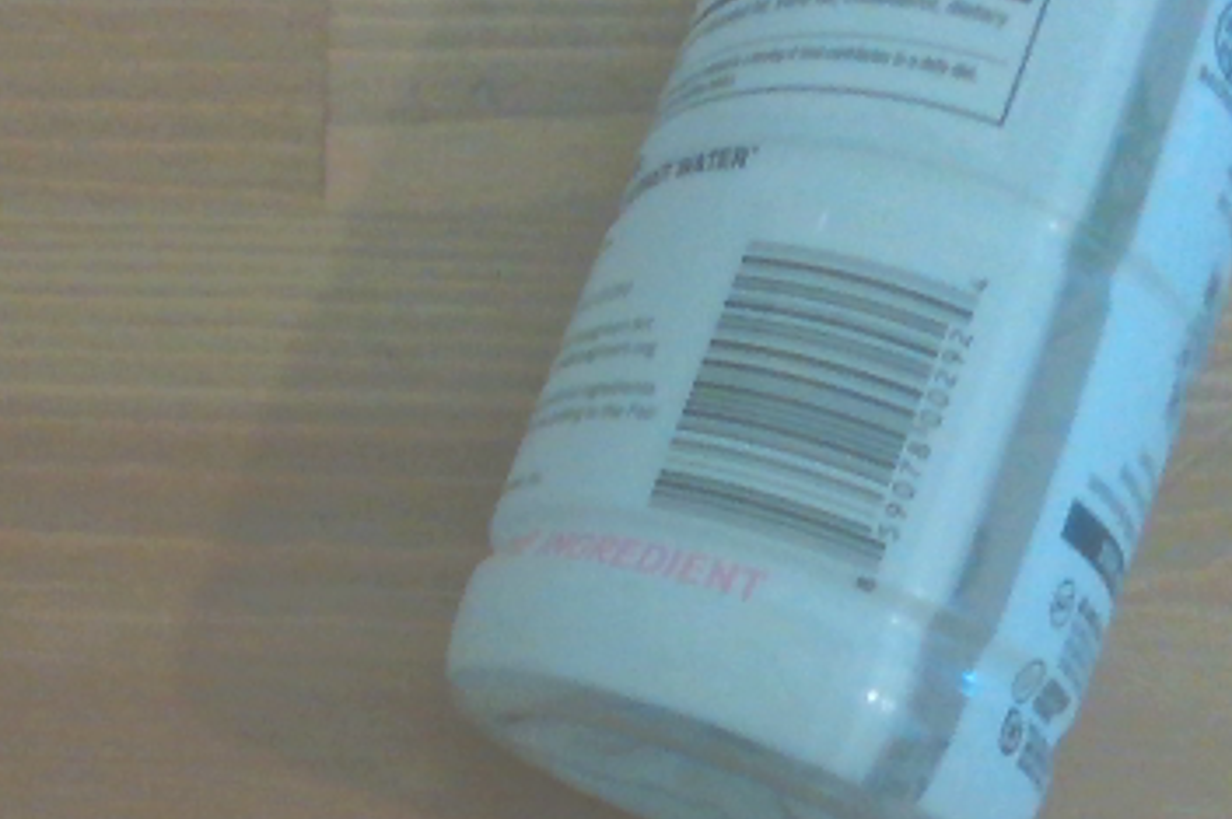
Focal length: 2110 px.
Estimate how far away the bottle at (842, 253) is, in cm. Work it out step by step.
Actual span ≈ 5.4 cm
Endpoints: (635, 176), (1186, 381)
Apparent span = √((1186 − 635)² + (381 − 176)²) = 588 px
Distance = focal length × actual span ÷ apparent span = 2110 × 5.4 ÷ 588 = 19.4 cm
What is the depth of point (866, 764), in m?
0.18
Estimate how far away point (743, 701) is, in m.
0.18
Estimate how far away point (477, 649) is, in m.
0.19
